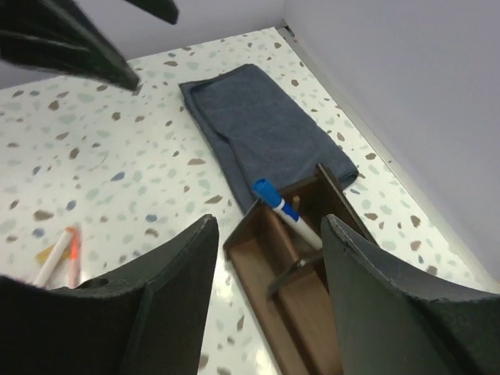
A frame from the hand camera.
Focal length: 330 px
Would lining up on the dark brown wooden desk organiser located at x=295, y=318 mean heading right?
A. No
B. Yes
B.
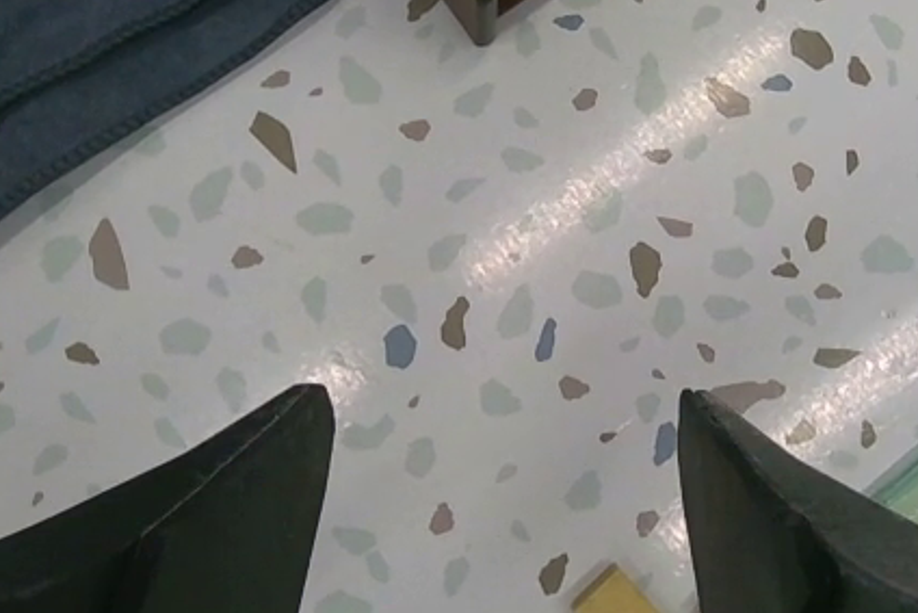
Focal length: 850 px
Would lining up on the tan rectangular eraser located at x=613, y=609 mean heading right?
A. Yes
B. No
A.
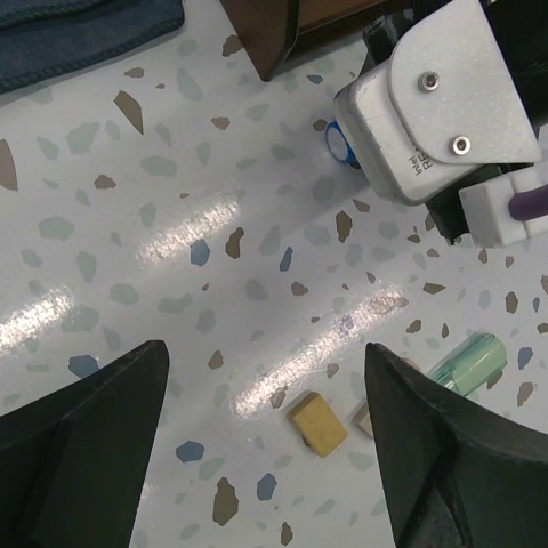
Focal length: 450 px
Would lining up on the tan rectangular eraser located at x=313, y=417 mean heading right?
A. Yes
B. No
A.
